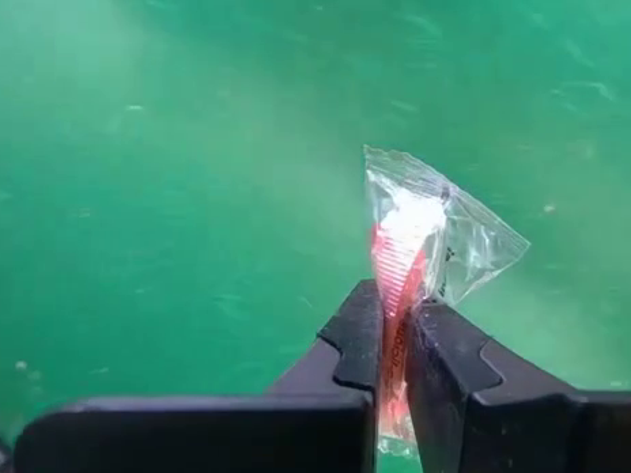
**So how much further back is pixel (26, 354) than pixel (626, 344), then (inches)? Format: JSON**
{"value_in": 5.6}

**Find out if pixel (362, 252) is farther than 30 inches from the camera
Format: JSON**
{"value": false}

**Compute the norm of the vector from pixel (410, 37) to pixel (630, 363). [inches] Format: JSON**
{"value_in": 9.2}

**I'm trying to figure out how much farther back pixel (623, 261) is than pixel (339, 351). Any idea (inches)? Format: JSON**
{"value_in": 6.5}

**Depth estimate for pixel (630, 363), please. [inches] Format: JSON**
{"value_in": 9.5}

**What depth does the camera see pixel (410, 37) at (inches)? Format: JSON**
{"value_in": 10.2}

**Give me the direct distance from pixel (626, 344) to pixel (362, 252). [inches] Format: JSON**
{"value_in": 6.5}

